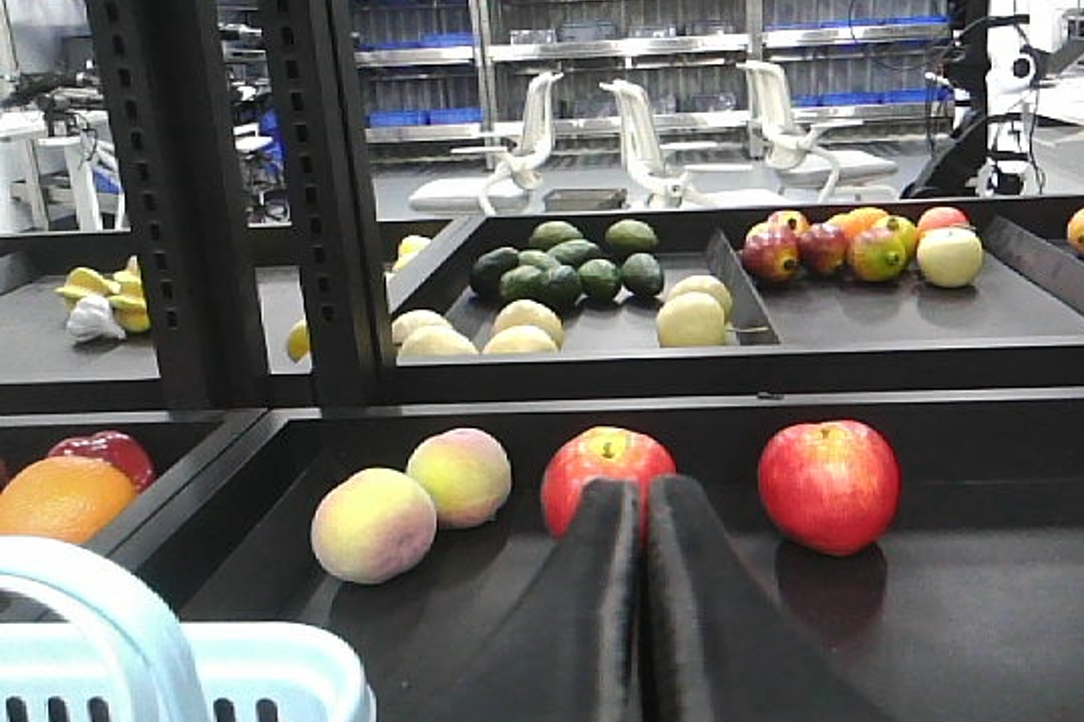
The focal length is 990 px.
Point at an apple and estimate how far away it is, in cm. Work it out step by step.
Location: (829, 473)
Opposite edges: (759, 487), (899, 487)
Apparent size = 899 - 759 = 140 px
Real size ≈ 9.7 cm
Distance from the camera = focal length * real size / apparent size = 990 * 9.7 / 140 = 68.6 cm
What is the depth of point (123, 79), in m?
0.792
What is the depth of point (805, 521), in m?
0.678
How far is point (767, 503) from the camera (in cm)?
71.4
